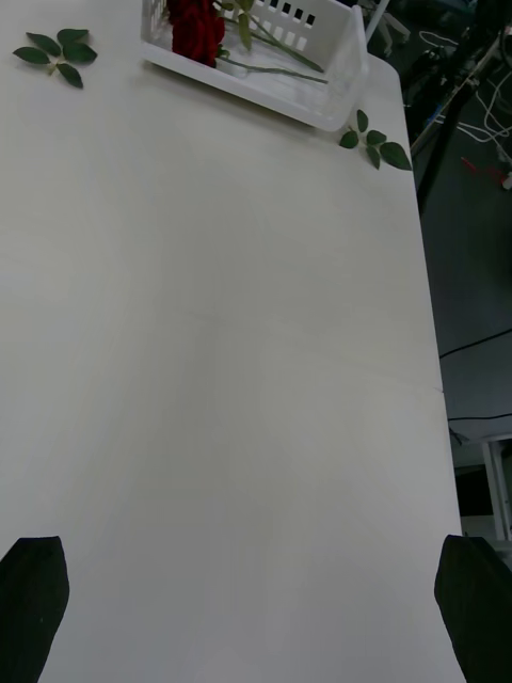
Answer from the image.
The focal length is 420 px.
I wonder if pixel (337, 465) is further away from the camera than pixel (182, 514).
Yep
I wonder if pixel (368, 346) is further away from the camera than pixel (414, 624).
Yep
I wonder if pixel (16, 58) is further away from the camera than pixel (472, 64).
Nope
Please give distance of pixel (368, 346) from pixel (337, 465). Measure in centimeters. No need to be exact.
Approx. 16cm
So how far away from us is pixel (116, 510) in this picture? Measure in centimeters. No need to be exact.
Approx. 34cm
